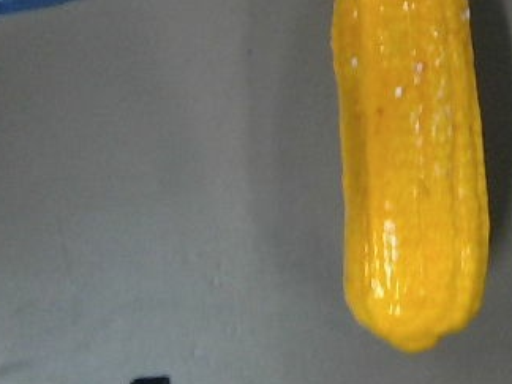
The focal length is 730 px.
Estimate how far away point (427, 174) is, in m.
0.198
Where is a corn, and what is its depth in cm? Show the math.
Location: (413, 152)
Opposite edges: (340, 115), (478, 108)
Apparent size = √((478 − 340)² + (115 − 108)²) = 138 px
Real size ≈ 3.8 cm
Distance = focal length × real size ÷ apparent size = 730 × 3.8 ÷ 138 = 20.1 cm
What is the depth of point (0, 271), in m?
0.241
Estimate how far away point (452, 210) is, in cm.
20.1
